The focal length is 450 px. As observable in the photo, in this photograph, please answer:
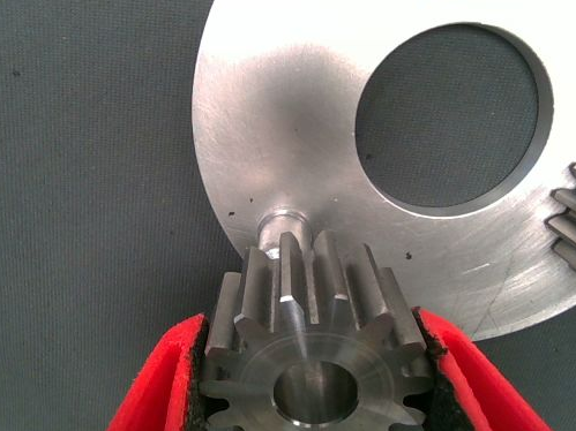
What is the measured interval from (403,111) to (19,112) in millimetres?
109

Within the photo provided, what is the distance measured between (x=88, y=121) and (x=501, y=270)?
0.416 feet

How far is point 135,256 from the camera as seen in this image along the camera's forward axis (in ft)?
0.461

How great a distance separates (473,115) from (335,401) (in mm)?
83

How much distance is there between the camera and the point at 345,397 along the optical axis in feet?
0.277

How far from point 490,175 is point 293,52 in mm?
65

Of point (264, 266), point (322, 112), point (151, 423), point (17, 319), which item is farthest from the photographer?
point (17, 319)

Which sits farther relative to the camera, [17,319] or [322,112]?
[17,319]

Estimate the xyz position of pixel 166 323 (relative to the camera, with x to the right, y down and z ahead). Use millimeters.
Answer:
(-41, 37, 150)

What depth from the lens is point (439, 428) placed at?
7.8cm

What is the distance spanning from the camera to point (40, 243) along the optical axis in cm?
14.0

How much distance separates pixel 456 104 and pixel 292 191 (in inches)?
1.95

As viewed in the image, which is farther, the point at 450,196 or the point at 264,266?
the point at 450,196

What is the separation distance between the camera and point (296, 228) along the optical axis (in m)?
0.119

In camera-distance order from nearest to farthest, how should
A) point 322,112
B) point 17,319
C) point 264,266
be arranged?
point 264,266 → point 322,112 → point 17,319

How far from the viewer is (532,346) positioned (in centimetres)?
14.8

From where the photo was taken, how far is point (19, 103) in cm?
12.4

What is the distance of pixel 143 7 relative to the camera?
4.50 inches

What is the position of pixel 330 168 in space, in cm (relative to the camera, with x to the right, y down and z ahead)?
(1.1, -1.3, 12.1)

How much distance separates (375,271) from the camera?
8.5cm

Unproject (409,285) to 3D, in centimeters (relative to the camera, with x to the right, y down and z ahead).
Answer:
(3.6, 2.1, 13.3)

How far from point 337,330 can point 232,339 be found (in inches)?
0.74
